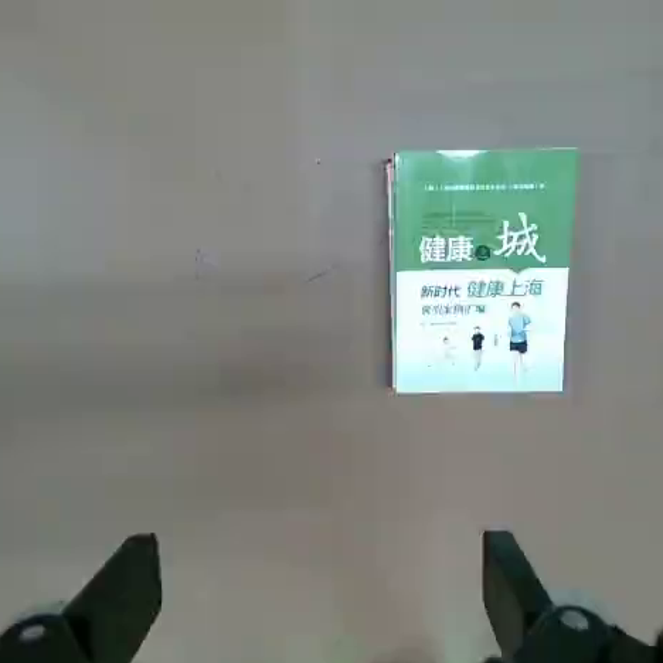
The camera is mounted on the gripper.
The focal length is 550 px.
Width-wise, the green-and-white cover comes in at 17.4 cm.
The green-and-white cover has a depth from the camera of 53.0 cm.
